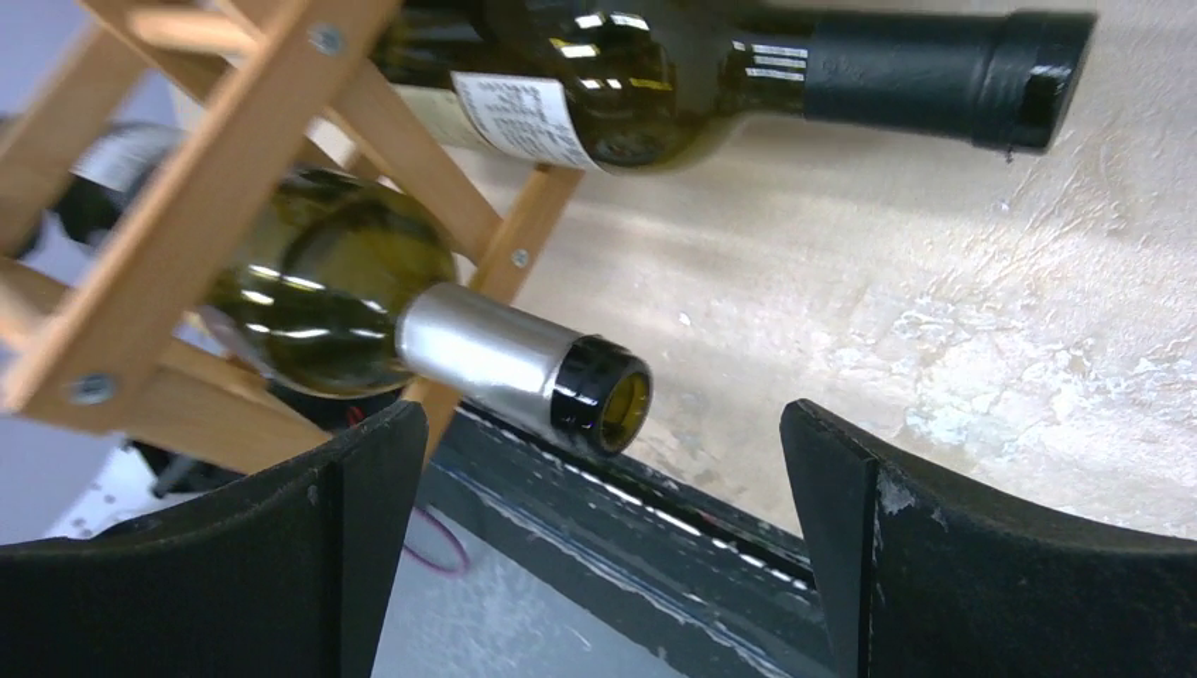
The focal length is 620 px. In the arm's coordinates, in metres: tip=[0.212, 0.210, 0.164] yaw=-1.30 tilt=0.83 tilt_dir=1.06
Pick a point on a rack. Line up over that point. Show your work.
Rack: pixel (106, 375)
Going straight down, the gripper lands at: (607, 409)
Offset right in the picture ≈ -0.090 m
Offset up in the picture ≈ 0.012 m
Picture right, in the arm's axes = (cos(yaw), sin(yaw)) = (cos(-1.30), sin(-1.30)) = (0.267, -0.964)
Picture up, in the arm's axes = (-sin(yaw), cos(yaw)) = (0.964, 0.267)
Move = offset right × picture right + offset up × picture up = -0.090 × (0.267, -0.964) + 0.012 × (0.964, 0.267) = (-0.012, 0.090) m
New position = tip + move = (0.212, 0.210) + (-0.012, 0.090) = (0.200, 0.300) m
Length of the move = √((-0.012)² + 0.090²) = 0.091 m
Lined up before the move (within 0.02 m)? 0.091 ≥ 0.02, so no
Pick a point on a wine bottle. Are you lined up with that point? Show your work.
Wine bottle: pixel (609, 85)
Going straight down, the gripper lands at: (607, 409)
Offset right in the picture ≈ -0.027 m
Offset up in the picture ≈ 0.076 m
Picture right, in the arm's axes = (cos(yaw), sin(yaw)) = (cos(-1.30), sin(-1.30)) = (0.267, -0.964)
Picture up, in the arm's axes = (-sin(yaw), cos(yaw)) = (0.964, 0.267)
Move = offset right × picture right + offset up × picture up = -0.027 × (0.267, -0.964) + 0.076 × (0.964, 0.267) = (0.066, 0.046) m
New position = tip + move = (0.212, 0.210) + (0.066, 0.046) = (0.278, 0.256) m
Length of the move = √(0.066² + 0.046²) = 0.080 m
Lined up (within 0.02 m)? 0.080 ≥ 0.02, so no
